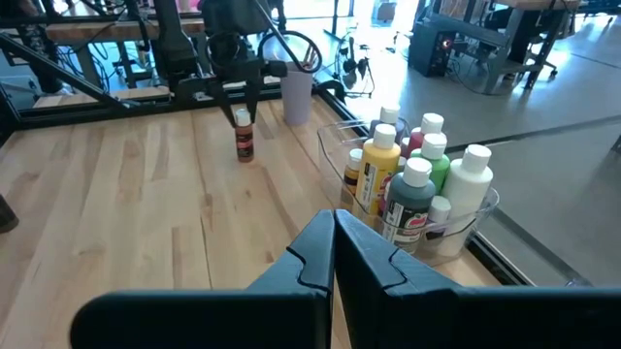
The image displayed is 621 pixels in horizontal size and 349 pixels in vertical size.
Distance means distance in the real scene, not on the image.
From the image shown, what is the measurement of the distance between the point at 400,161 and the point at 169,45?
1.863 ft

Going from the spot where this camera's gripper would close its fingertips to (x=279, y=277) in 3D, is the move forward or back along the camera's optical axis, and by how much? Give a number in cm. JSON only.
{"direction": "back", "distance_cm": 4.7}

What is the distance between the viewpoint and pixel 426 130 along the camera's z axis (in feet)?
1.397

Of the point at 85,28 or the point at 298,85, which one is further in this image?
the point at 85,28

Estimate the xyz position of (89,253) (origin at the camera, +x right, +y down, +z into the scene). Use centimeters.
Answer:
(-30.2, 11.3, 43.0)

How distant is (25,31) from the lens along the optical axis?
144.8cm

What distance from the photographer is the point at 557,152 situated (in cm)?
225.1

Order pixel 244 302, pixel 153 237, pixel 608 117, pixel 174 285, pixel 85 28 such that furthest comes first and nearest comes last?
1. pixel 608 117
2. pixel 85 28
3. pixel 153 237
4. pixel 174 285
5. pixel 244 302

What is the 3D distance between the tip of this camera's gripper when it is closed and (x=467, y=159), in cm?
31.1

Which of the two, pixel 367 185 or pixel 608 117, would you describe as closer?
pixel 367 185

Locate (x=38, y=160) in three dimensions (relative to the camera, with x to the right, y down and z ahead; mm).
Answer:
(-523, -22, 602)

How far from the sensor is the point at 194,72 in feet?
2.450

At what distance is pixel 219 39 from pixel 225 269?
0.346 m

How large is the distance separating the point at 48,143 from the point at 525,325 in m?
0.838

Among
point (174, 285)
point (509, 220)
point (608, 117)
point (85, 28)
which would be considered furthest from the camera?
point (608, 117)

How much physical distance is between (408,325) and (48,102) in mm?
1005

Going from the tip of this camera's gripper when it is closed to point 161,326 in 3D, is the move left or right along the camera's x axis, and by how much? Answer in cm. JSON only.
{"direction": "left", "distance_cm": 2.7}

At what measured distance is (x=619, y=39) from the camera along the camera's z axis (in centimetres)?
435.4

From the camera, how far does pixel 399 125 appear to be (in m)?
0.457

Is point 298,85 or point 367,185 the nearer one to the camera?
point 367,185

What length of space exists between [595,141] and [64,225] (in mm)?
3211

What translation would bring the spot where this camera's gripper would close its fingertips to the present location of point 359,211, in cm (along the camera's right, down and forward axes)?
(6.5, 4.1, 36.0)

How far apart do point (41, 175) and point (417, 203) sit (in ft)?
2.108

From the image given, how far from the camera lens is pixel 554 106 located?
288.3 centimetres

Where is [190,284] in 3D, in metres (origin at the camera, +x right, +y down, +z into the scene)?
(-0.150, 0.143, 0.397)

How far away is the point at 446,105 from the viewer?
9.356 feet

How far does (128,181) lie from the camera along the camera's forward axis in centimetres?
55.7
